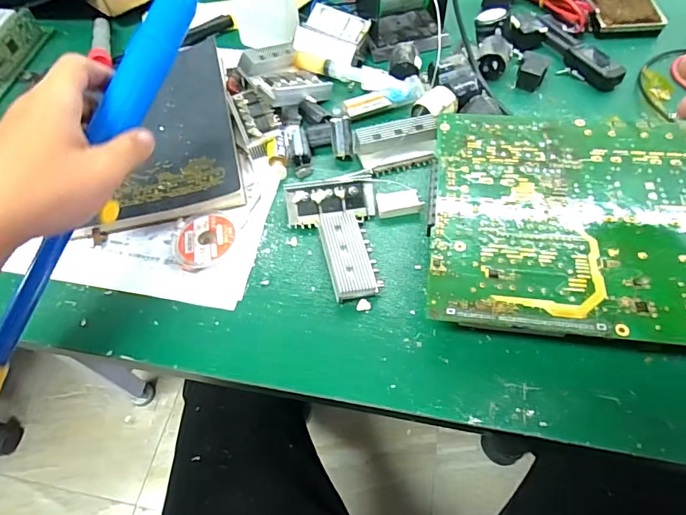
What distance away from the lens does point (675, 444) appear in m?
0.27

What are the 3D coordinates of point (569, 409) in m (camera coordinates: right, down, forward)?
(0.141, 0.094, 0.277)

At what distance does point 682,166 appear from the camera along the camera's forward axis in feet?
1.08

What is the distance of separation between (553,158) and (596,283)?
0.370ft

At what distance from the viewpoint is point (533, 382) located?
29.0 centimetres

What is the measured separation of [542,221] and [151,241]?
0.968 ft

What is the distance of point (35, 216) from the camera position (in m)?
0.23

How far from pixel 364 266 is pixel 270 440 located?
0.25 metres

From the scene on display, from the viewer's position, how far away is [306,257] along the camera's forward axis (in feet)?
1.14

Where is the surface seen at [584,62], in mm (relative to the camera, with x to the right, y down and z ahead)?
(238, -192, 440)

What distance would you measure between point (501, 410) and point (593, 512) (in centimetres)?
24.7

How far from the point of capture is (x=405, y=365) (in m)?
0.30

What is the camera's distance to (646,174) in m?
0.33

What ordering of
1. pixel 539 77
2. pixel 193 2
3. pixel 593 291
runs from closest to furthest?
1. pixel 593 291
2. pixel 193 2
3. pixel 539 77

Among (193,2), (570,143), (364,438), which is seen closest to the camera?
(193,2)

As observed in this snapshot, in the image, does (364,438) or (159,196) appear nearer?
(159,196)

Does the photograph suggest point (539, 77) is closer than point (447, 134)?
No

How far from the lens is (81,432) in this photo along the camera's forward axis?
103.0 cm

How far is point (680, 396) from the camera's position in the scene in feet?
0.92

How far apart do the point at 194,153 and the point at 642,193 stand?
1.153 ft

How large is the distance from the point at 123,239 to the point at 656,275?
1.254 feet

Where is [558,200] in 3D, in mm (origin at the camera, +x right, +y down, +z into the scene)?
(155, -41, 320)

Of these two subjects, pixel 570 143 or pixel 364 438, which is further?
pixel 364 438
